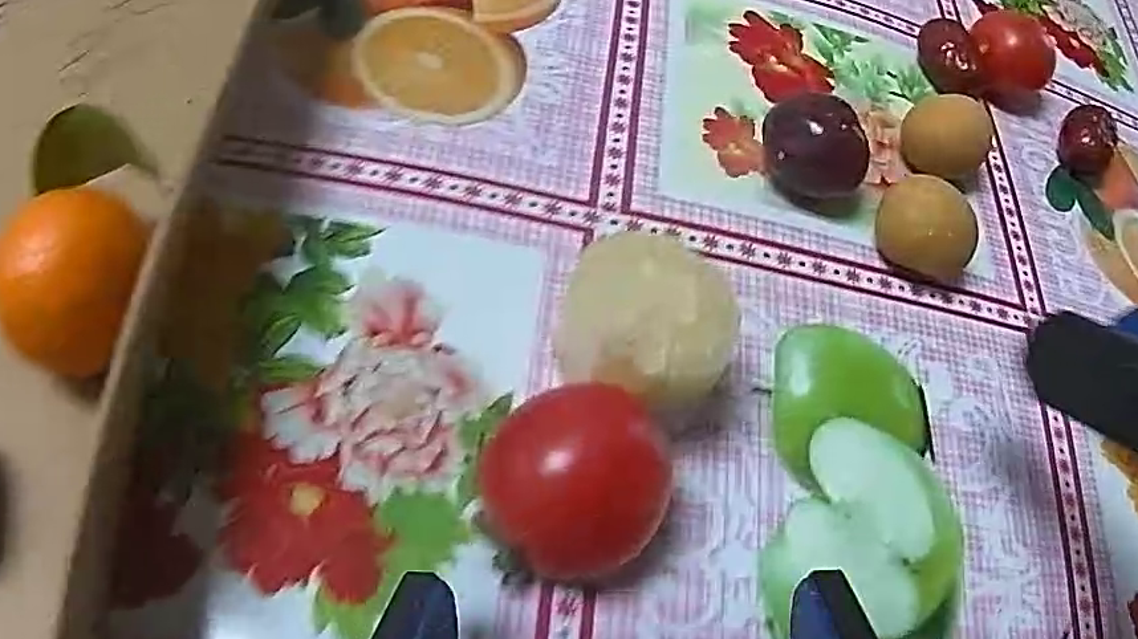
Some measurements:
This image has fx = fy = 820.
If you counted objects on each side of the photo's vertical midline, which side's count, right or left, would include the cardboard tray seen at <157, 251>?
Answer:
left
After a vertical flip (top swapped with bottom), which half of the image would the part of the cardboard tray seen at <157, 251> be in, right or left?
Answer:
left
